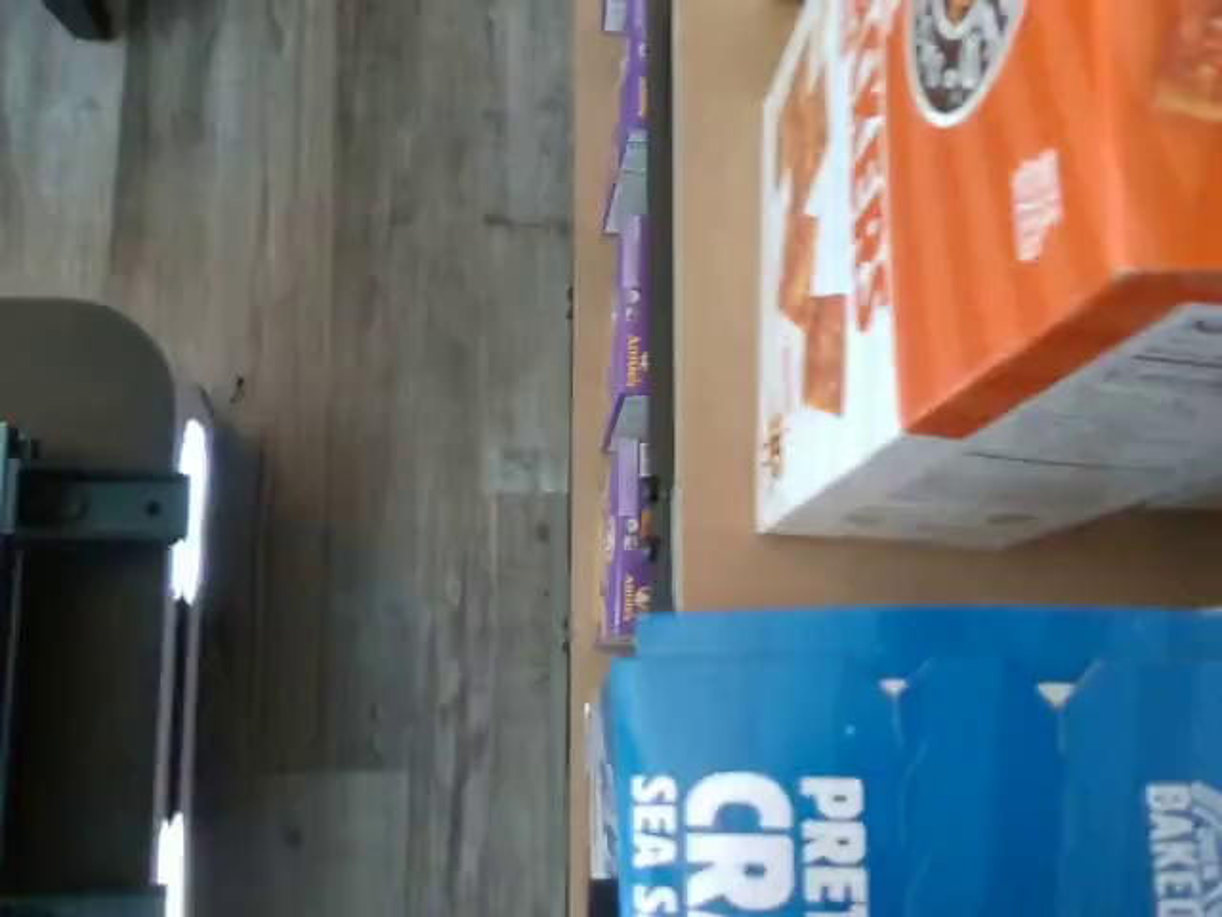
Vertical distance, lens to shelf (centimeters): 33.1
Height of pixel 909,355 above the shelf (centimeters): 13.7
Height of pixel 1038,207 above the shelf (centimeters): 19.0
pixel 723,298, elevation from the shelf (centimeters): 0.0
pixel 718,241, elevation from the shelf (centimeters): 0.0
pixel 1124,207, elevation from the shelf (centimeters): 20.8
